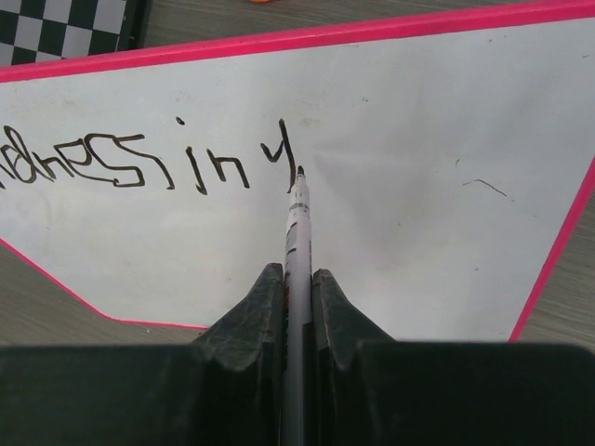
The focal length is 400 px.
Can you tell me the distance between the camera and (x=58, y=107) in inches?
8.07

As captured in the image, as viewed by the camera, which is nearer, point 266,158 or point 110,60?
point 110,60

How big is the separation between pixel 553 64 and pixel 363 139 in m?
0.078

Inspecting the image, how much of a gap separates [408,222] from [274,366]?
15.8 centimetres

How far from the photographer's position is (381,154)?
190mm

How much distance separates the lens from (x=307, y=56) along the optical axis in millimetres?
158

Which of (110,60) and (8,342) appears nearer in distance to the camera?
(110,60)

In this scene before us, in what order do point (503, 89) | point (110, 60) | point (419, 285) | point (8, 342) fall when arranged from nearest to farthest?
1. point (503, 89)
2. point (110, 60)
3. point (419, 285)
4. point (8, 342)

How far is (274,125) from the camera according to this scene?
189mm

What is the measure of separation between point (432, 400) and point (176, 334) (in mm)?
470

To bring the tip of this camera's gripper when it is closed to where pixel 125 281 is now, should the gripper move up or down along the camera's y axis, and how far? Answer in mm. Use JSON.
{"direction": "down", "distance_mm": 32}

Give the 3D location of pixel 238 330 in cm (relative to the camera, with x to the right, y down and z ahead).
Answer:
(-1.3, 2.4, 8.8)

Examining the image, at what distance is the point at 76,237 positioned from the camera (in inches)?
12.28

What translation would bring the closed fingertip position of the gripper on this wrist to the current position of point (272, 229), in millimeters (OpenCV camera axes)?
(-17, -16, 109)

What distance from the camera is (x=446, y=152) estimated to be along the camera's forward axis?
7.17 inches

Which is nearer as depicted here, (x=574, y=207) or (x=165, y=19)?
(x=574, y=207)

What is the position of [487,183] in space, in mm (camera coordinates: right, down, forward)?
(92, -19, 192)

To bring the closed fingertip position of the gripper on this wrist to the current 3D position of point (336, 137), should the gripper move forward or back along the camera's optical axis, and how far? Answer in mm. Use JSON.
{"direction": "forward", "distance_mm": 39}

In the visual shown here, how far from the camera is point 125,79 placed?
7.22 inches

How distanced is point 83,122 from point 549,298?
38.6 centimetres

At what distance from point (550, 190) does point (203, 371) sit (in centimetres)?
19.8

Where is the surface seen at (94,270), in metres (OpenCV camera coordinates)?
(-0.177, 0.042, 0.354)

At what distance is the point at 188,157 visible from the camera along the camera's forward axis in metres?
0.217

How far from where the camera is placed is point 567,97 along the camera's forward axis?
15.0cm

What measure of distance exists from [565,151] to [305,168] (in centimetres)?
11.8

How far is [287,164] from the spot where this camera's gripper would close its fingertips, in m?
0.078

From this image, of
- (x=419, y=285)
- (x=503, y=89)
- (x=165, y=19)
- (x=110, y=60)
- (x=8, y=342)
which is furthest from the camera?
(x=8, y=342)
